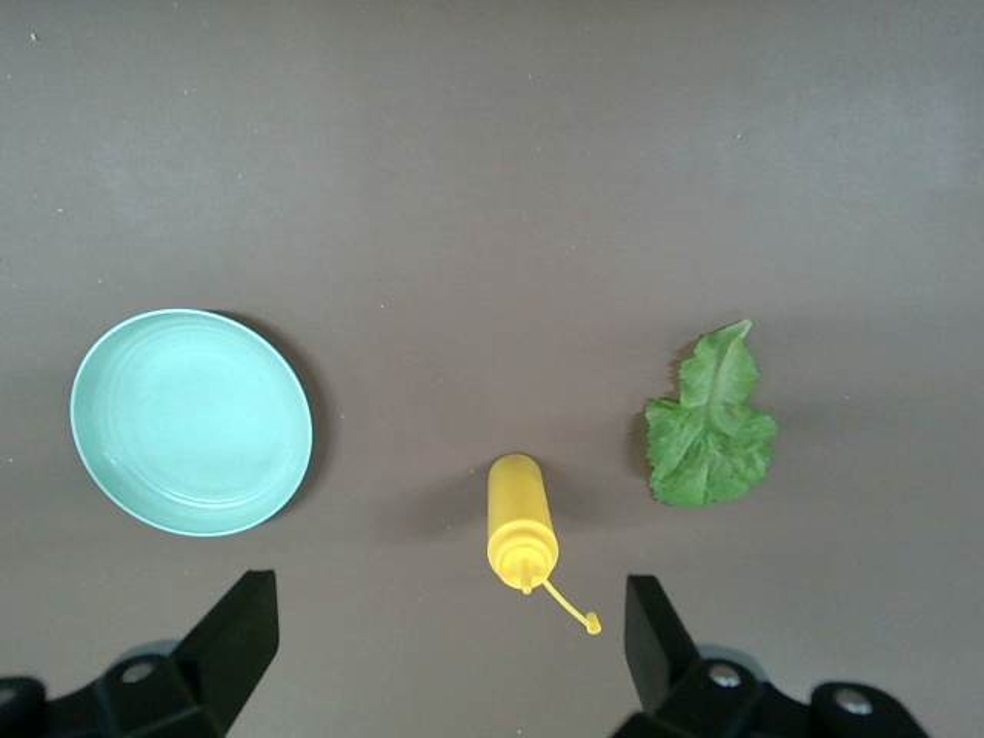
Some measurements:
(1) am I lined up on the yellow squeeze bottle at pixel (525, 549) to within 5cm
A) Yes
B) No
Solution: B)
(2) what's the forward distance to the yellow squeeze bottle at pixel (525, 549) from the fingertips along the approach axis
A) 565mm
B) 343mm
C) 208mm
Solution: C)
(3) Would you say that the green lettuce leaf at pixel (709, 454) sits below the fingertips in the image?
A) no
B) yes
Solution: A)
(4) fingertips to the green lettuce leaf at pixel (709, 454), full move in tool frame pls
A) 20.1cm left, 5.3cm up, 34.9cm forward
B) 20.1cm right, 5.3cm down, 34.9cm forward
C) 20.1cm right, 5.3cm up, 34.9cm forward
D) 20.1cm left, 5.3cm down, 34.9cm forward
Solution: B)
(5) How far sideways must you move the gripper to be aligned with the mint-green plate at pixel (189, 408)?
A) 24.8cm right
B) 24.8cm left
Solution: B)
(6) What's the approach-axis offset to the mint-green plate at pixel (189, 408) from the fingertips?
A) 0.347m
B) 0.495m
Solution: A)
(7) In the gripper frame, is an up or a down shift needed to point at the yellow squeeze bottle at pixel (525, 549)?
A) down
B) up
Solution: A)
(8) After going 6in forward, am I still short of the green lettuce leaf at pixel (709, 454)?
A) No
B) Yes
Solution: B)
